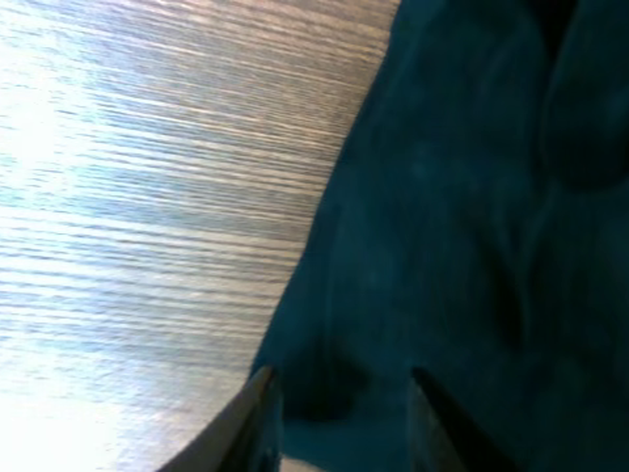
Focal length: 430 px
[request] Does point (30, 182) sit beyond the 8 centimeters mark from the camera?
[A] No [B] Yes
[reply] B
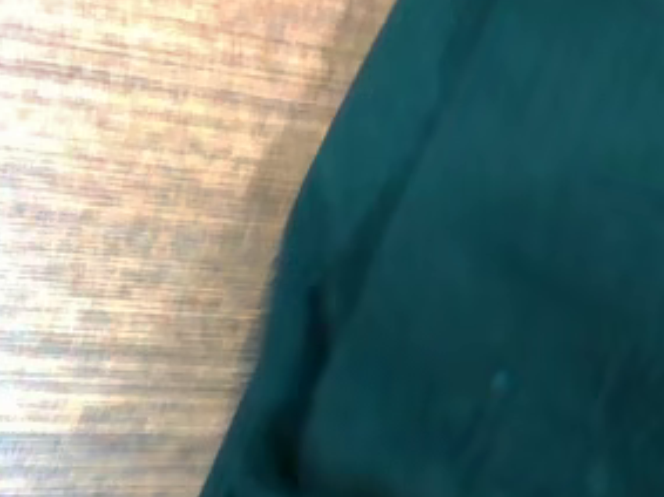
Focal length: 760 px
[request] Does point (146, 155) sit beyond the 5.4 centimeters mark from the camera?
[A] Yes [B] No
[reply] A
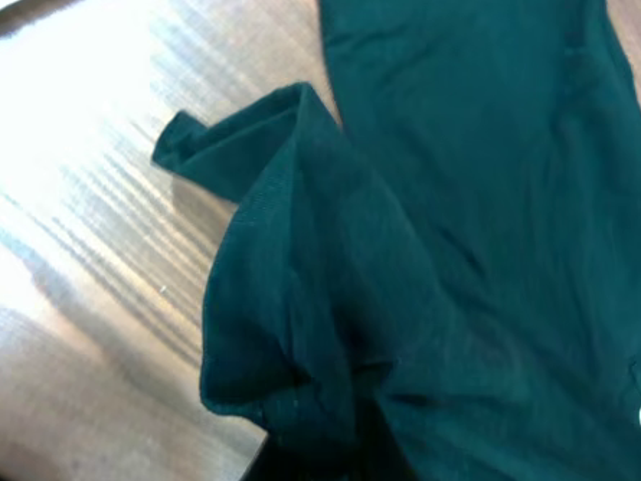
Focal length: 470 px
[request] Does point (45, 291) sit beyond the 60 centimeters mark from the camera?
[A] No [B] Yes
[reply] A
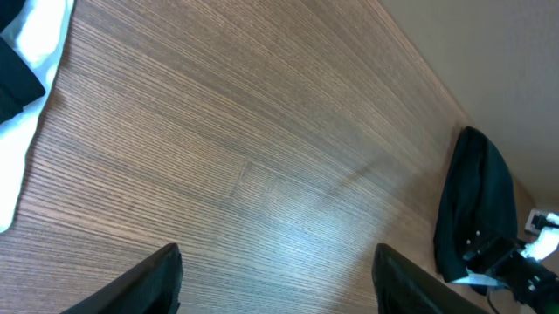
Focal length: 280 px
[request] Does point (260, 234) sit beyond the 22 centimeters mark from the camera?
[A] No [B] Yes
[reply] B
